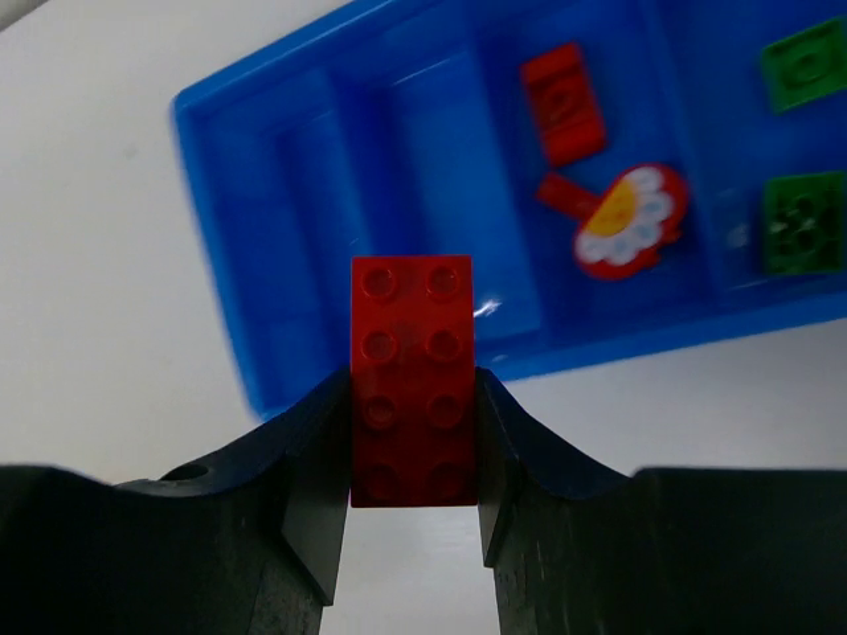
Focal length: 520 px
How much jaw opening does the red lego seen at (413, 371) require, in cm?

My estimate is 3 centimetres.

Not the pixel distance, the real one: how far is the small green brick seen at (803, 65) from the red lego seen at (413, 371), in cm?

25 centimetres

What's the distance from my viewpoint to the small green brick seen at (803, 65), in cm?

25 centimetres, roughly.

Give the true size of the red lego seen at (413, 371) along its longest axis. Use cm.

6 centimetres end to end.

